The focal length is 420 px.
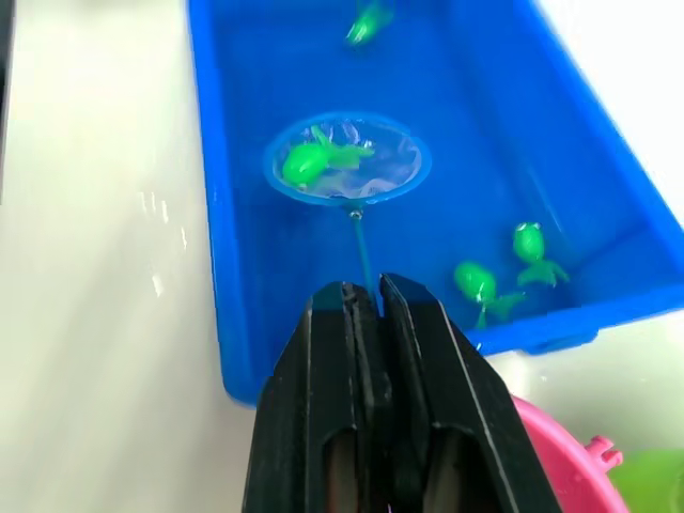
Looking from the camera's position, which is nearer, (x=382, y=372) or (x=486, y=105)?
(x=382, y=372)

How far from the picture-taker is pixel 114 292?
244 mm

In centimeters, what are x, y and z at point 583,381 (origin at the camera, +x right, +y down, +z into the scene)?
(12.6, 6.7, 21.7)

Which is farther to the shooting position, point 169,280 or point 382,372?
point 169,280

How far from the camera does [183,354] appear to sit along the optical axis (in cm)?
23.0

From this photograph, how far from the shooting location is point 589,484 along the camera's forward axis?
0.14 metres

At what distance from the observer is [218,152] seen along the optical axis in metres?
0.20

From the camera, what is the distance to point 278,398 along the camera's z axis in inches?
2.43

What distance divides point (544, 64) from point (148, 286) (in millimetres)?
258

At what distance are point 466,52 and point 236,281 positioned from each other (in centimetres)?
24.0

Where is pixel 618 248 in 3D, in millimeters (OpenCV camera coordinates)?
(131, -2, 196)

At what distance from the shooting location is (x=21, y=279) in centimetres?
24.6

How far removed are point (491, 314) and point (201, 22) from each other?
0.23m

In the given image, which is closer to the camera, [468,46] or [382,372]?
[382,372]

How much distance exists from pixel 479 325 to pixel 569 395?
58mm

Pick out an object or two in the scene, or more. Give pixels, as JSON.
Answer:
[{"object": "net", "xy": [345, 158]}]

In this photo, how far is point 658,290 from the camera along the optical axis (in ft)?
0.54

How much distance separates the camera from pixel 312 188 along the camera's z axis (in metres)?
0.20
